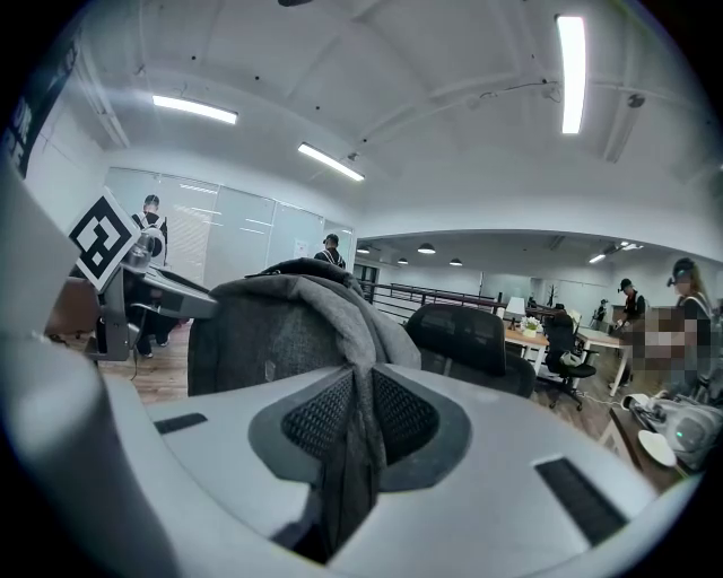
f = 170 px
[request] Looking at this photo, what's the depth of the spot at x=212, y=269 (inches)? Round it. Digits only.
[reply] 96
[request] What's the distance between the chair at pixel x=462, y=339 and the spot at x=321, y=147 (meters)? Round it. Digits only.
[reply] 4.00
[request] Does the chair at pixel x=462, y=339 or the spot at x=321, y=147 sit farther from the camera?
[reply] spot at x=321, y=147
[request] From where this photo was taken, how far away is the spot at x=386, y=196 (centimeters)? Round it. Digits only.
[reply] 391
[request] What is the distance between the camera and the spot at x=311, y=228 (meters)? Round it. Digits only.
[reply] 3.66
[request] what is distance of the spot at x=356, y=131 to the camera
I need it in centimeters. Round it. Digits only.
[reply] 254
